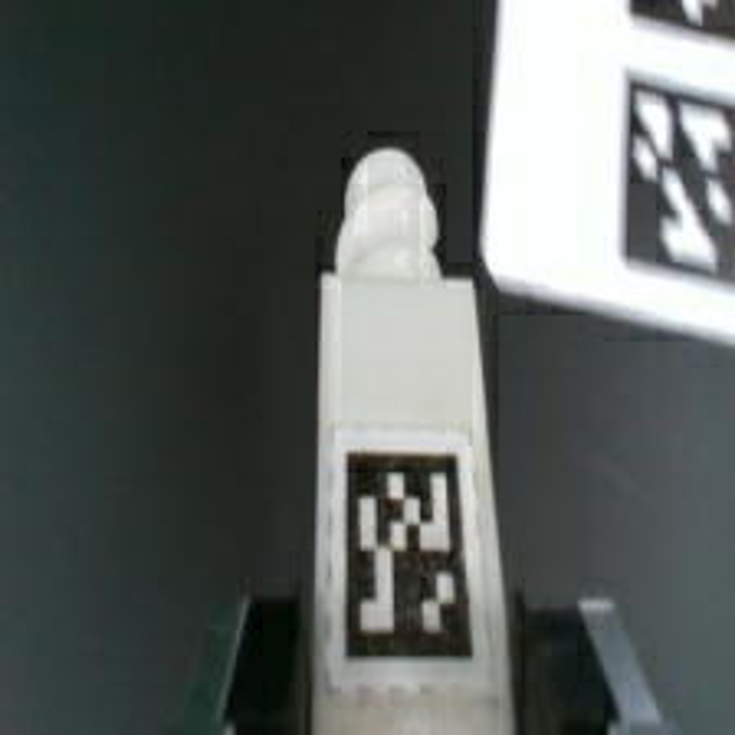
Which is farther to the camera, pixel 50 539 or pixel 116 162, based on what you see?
pixel 116 162

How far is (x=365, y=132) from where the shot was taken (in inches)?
7.74

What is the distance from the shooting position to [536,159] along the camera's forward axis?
200 millimetres

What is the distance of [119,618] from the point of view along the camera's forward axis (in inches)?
6.50

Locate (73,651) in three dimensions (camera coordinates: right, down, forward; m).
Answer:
(-0.094, 0.051, 0.163)

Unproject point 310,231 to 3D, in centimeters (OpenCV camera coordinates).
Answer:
(-2.3, -2.7, 18.9)

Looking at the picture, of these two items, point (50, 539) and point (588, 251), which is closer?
point (50, 539)

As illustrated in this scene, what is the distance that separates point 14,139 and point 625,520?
0.229m

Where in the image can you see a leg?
[401, 461]

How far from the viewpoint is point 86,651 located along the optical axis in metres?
0.163

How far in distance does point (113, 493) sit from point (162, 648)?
33mm

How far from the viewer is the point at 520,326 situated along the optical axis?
18.9 centimetres

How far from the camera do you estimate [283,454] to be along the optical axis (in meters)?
0.176

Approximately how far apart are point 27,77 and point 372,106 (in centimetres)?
12.7

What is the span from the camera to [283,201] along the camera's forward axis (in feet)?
0.623

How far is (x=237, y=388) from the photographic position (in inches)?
7.02

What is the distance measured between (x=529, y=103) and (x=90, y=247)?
0.543 ft
